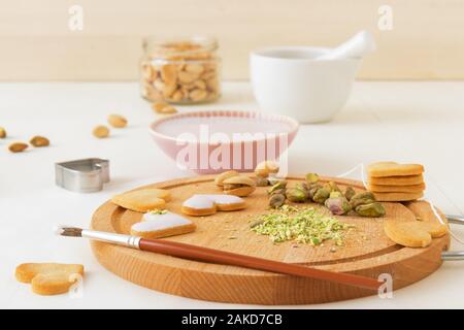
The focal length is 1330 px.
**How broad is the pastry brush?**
0.9 centimetres.

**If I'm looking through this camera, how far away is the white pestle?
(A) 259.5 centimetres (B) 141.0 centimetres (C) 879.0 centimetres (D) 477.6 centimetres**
B

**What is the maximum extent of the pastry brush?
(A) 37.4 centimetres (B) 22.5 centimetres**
B

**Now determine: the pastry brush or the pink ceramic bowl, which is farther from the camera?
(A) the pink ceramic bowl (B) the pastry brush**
A

